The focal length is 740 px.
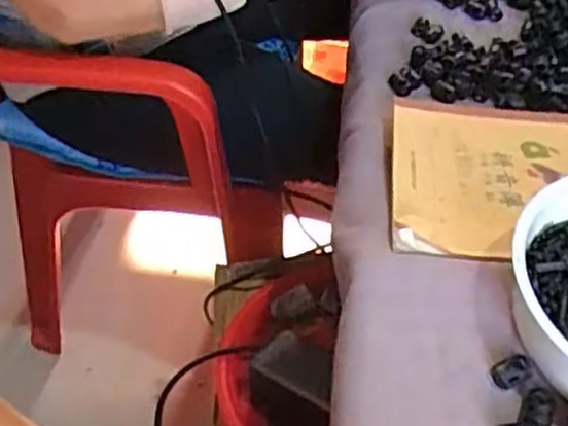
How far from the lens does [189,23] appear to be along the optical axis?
2.148 ft

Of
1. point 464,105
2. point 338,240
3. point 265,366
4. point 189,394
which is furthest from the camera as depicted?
point 189,394

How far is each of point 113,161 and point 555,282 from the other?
0.531 metres

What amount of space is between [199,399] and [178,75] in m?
0.514

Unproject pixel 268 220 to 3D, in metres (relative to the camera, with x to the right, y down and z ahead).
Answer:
(-0.017, 0.007, 0.817)

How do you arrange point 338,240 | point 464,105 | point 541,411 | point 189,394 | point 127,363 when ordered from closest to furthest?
point 541,411 < point 338,240 < point 464,105 < point 189,394 < point 127,363

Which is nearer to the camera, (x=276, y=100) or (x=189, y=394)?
(x=276, y=100)

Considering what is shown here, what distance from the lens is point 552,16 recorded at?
2.051 ft

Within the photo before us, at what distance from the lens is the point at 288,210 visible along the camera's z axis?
0.807 meters

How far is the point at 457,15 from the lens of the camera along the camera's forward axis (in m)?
0.657

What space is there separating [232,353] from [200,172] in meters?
0.203

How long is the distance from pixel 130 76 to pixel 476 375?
0.399 meters

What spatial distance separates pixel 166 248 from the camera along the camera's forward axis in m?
1.115

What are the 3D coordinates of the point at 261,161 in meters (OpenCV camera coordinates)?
(-0.023, -0.055, 0.778)

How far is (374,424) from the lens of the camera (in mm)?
385

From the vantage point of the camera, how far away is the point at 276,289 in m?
0.722

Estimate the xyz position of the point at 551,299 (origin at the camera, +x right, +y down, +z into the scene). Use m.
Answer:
(0.147, 0.047, 0.413)

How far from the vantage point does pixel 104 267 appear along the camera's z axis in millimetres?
1135

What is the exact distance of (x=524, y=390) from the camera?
1.277ft

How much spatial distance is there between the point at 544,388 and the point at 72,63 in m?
0.481

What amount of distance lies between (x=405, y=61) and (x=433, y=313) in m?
0.259

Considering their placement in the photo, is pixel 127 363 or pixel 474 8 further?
pixel 127 363

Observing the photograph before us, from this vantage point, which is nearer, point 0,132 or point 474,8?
point 474,8
